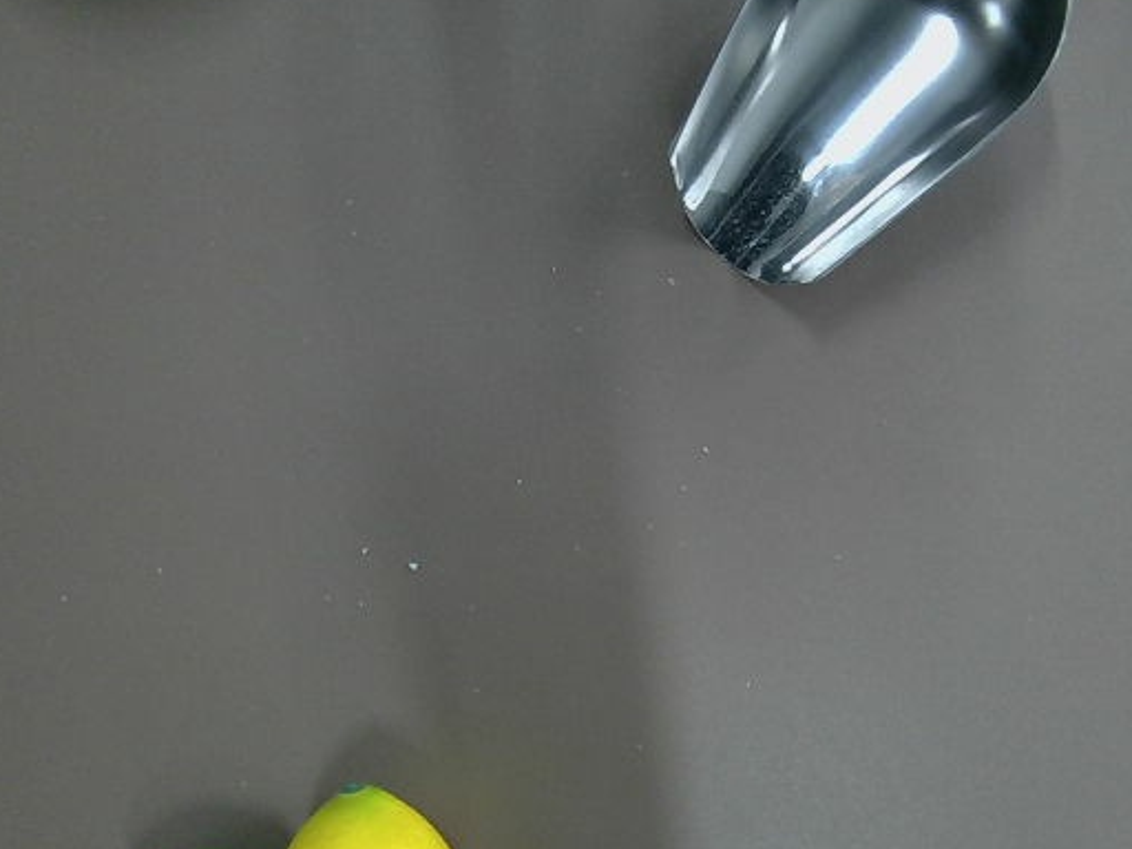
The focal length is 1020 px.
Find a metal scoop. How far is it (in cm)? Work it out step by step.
Location: (870, 91)
Edges: (746, 2), (980, 144)
Span in pixels = sqrt((980 - 746)^2 + (144 - 2)^2) = 274 px
True span ≈ 9.1 cm
Depth = focal length * true span / span in pixels = 1020 * 9.1 / 274 = 33.9 cm
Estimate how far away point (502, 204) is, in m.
0.381
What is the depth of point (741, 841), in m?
0.373
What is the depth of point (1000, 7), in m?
0.335
